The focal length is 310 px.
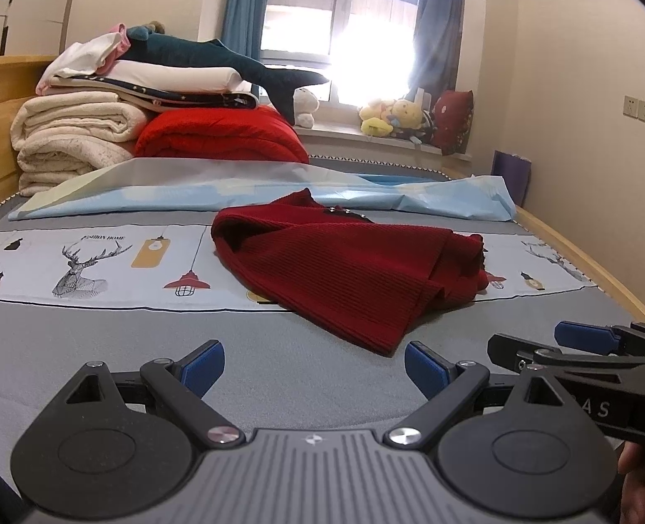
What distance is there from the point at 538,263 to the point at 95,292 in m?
1.022

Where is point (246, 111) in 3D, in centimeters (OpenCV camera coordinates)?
(-24.4, -49.0, 90.2)

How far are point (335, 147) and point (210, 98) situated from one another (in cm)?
70.5

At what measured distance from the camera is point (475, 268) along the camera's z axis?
531 millimetres

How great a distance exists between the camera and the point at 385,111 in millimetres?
1498

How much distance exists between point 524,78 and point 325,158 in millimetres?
1246

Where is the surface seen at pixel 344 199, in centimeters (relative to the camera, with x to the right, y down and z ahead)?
(6.1, -17.4, 85.8)

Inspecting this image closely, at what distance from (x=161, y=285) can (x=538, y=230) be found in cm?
112.2

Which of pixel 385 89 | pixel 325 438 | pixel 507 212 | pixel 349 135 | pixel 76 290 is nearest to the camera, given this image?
pixel 325 438

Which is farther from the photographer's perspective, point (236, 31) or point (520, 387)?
point (236, 31)

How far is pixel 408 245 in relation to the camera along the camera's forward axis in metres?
0.513

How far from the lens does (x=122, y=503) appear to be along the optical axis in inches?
1.28

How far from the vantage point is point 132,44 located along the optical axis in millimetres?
774

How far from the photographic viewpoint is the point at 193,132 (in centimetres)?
81.1

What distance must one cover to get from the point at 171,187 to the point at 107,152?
11.00 inches

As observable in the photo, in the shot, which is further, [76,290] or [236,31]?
[236,31]

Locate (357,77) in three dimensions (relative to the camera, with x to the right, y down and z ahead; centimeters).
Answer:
(27.0, -139.4, 204.2)

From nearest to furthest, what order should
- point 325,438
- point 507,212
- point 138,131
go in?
point 325,438
point 138,131
point 507,212

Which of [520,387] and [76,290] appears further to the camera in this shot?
[76,290]

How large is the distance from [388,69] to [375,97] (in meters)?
0.770

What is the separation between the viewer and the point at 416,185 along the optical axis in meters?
1.063

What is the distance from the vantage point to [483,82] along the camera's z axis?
1.315 meters

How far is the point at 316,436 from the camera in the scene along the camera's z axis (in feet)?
0.197
